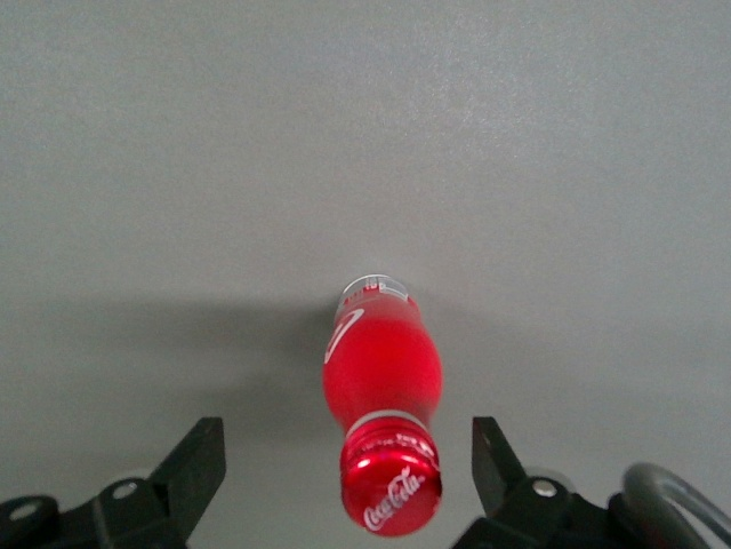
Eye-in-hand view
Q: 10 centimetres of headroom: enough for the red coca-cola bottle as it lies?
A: No
